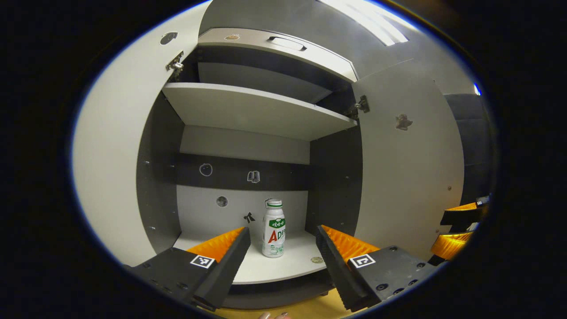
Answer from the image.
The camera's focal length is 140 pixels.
closer one? the surface at (305, 65) / the surface at (391, 119)
The surface at (391, 119) is in front.
Could you work out the distance between the surface at (170, 103) and the surface at (252, 81)?
Looks like 29.3 cm.
Relative to the camera, is the surface at (366, 175) farther off than the surface at (390, 155)?
Yes
Not the pixel distance, the real one: how far is the surface at (342, 62) from the surface at (390, 155)?
Looks like 40.3 cm.
How distant is the surface at (366, 175) from the surface at (305, 65)?
My estimate is 38.6 cm.
For my depth test, please say which of the surface at (170, 103) and the surface at (252, 81) is the farther object.
The surface at (252, 81), it's more distant.
Guess how far the surface at (342, 62) is from the lens.
Close to 35.9 cm.
